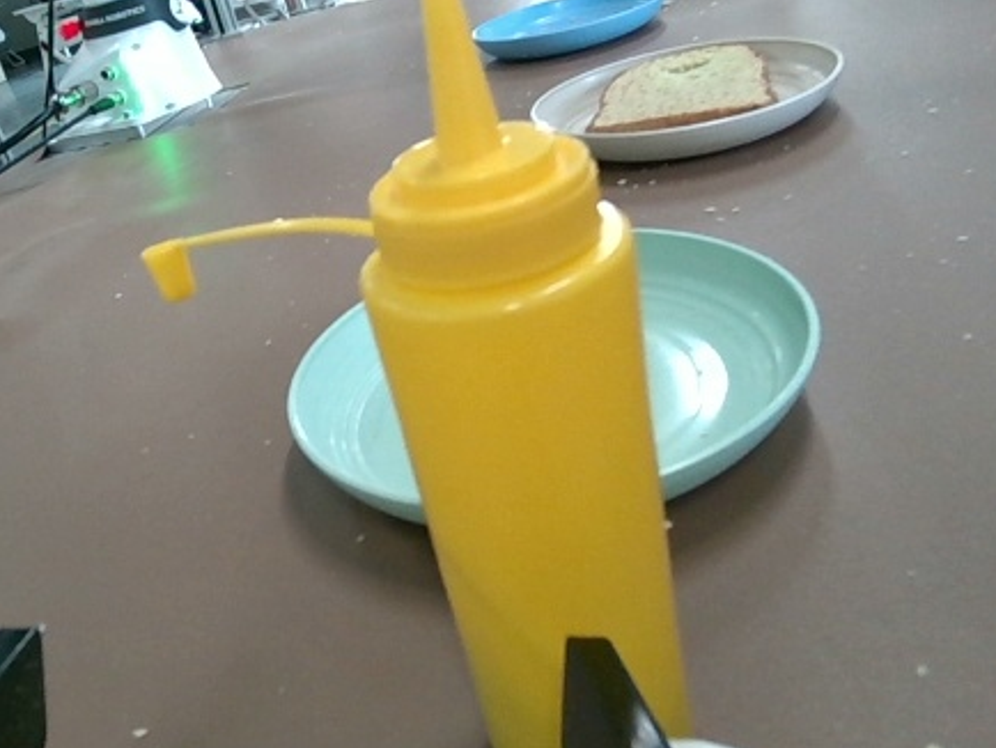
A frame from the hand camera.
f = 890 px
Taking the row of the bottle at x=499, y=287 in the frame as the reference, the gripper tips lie below it.
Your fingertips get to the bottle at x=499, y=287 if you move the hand 3.0 cm to the right, 6.9 cm up and 1.9 cm back.
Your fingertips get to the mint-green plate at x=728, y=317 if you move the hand 15.4 cm to the right, 4.4 cm up and 19.0 cm forward.
